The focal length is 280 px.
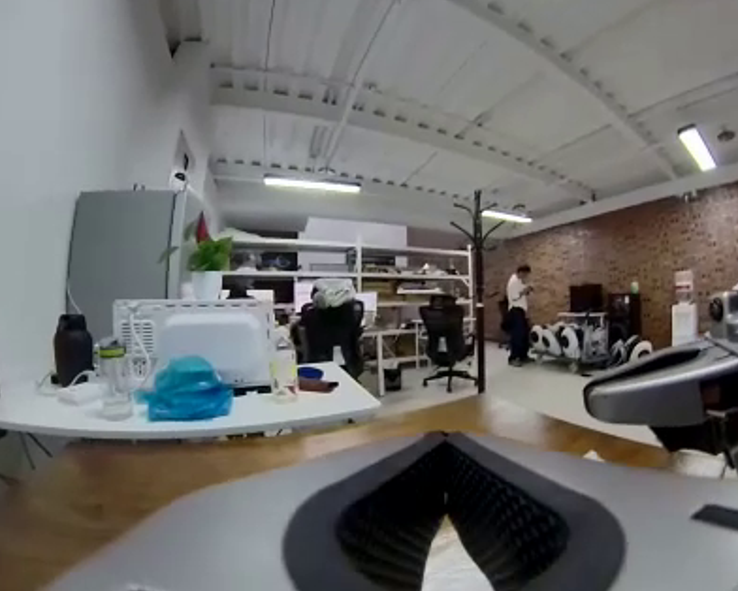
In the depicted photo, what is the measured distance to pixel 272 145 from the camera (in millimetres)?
3115

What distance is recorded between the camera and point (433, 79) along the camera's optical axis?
1.978 meters

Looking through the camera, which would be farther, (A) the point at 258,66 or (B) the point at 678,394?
(A) the point at 258,66

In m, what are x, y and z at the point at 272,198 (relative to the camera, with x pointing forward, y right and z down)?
(3.968, -1.410, -1.360)

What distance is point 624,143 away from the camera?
2195 millimetres

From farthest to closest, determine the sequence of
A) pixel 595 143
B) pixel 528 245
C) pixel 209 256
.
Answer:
pixel 528 245 > pixel 595 143 > pixel 209 256

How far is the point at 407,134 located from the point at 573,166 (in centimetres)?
237.2

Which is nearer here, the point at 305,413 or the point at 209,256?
the point at 305,413

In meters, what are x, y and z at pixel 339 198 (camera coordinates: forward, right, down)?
(4.183, -0.464, -1.443)

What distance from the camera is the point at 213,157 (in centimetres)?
329.0

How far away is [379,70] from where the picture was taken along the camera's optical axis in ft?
6.360

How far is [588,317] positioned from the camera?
3.238m

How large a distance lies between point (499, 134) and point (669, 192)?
2.661 meters

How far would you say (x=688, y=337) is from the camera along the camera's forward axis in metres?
2.147

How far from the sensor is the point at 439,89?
207.7cm

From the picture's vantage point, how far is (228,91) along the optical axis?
210.1cm

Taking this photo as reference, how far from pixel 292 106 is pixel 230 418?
8.503ft

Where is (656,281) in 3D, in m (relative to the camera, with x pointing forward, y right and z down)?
(2.685, 3.935, -0.192)

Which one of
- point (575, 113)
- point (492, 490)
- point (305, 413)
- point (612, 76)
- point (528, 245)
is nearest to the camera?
point (492, 490)

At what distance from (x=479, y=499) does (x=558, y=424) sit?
1.828 ft

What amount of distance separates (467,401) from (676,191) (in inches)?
175.37

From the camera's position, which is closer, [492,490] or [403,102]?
[492,490]

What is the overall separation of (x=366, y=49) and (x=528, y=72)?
128.4 centimetres
